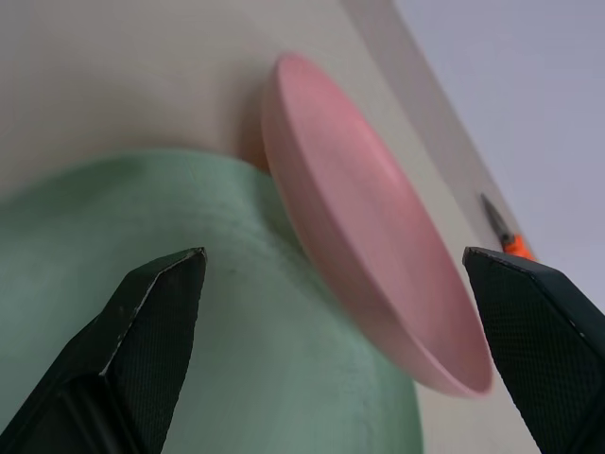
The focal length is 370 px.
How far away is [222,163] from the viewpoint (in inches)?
6.79

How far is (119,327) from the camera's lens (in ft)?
0.199

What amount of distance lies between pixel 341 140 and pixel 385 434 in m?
0.180

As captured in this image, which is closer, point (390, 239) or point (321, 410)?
point (321, 410)

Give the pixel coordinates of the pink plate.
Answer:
(379, 274)

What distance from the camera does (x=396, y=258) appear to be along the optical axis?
252 mm

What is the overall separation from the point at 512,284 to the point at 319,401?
0.125 metres

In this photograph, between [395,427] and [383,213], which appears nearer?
[395,427]

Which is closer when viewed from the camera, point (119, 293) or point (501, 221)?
point (119, 293)

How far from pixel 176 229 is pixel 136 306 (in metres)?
0.086

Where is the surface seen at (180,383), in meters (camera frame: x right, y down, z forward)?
(-0.027, 0.034, 0.081)

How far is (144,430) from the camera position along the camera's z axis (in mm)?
64

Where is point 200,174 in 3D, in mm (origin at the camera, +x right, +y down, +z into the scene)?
(-44, -24, 162)

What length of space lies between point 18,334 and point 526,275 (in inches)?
5.05

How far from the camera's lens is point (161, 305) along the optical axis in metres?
0.072

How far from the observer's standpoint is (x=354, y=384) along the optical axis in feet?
0.637

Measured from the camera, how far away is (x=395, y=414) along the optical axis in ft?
0.646

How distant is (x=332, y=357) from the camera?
0.633ft
